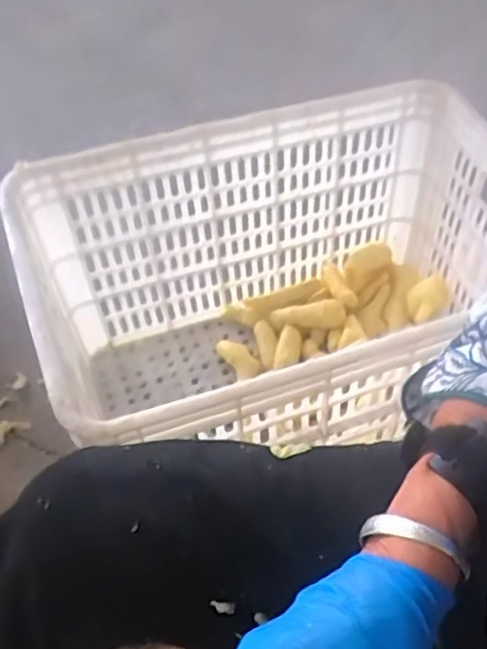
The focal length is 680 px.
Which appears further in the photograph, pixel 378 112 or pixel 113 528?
pixel 378 112

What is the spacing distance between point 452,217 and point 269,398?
43.9 centimetres

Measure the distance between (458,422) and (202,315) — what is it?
65.3cm

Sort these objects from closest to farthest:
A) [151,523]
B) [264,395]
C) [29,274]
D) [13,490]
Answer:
[151,523]
[264,395]
[29,274]
[13,490]

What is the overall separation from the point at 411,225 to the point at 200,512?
2.273 feet

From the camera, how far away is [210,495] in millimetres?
390

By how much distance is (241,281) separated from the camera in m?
0.953

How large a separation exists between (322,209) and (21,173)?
14.77 inches

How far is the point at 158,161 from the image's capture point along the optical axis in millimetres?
785

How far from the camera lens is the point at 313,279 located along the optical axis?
38.36 inches

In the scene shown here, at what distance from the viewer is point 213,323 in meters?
0.950

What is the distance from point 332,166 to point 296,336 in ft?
0.711

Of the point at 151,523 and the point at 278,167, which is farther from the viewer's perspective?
the point at 278,167

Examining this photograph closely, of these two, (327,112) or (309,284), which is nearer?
(327,112)

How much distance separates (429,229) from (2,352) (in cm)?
60.1

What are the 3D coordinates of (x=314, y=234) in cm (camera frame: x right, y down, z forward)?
(9.8, -11.9, 94.4)

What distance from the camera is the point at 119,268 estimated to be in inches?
34.82

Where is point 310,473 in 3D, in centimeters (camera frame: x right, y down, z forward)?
(4.1, 9.2, 40.9)

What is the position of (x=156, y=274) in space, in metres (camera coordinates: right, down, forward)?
(-0.110, -0.061, 0.908)

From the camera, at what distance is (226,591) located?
37.9 centimetres

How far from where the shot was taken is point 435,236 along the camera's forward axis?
36.55 inches

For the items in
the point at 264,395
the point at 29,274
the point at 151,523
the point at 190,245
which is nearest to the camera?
the point at 151,523

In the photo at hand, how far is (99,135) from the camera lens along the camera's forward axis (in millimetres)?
1834
